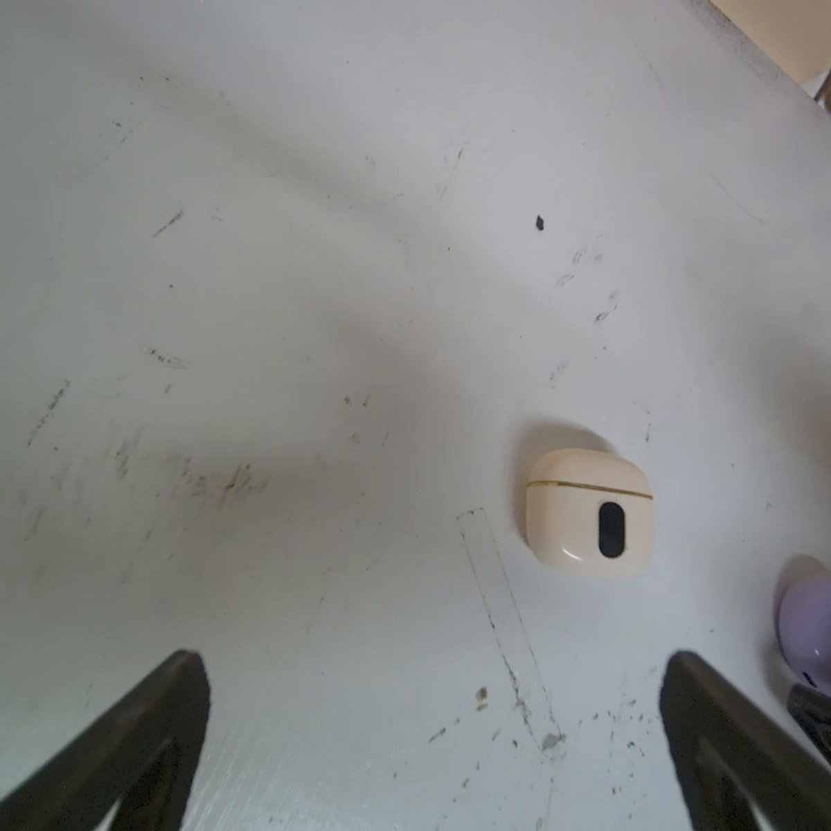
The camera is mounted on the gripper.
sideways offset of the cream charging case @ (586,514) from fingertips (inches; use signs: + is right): 2
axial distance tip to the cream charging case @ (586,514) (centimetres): 7
